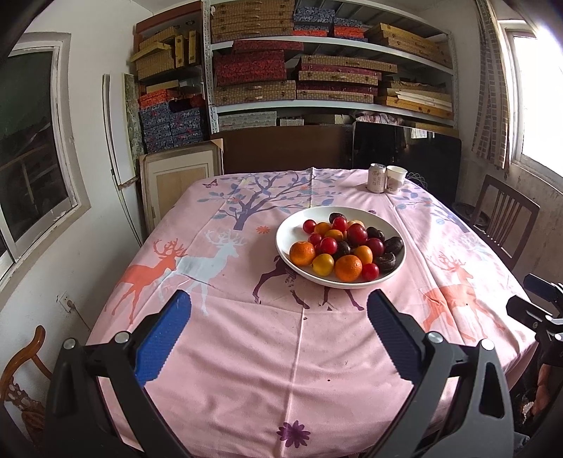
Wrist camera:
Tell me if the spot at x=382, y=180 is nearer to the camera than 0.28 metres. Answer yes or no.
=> No.
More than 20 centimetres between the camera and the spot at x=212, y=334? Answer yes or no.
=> Yes.
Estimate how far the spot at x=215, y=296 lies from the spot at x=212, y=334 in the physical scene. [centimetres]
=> 7.5 centimetres.
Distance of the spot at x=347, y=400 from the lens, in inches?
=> 6.9 inches.
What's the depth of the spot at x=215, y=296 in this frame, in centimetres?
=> 33.5 centimetres.
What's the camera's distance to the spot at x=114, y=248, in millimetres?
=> 1145 millimetres.
